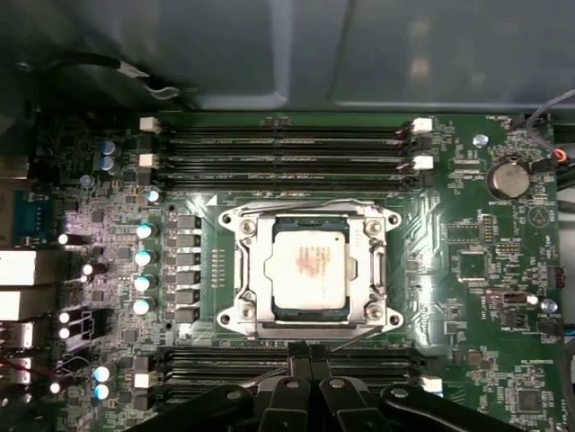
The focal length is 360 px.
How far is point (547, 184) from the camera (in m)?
0.20
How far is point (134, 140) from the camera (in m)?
0.21
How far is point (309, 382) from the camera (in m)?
0.12
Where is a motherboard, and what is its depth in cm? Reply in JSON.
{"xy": [230, 236], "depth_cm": 20.2}
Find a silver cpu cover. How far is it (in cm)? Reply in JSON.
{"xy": [312, 272], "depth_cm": 19.2}
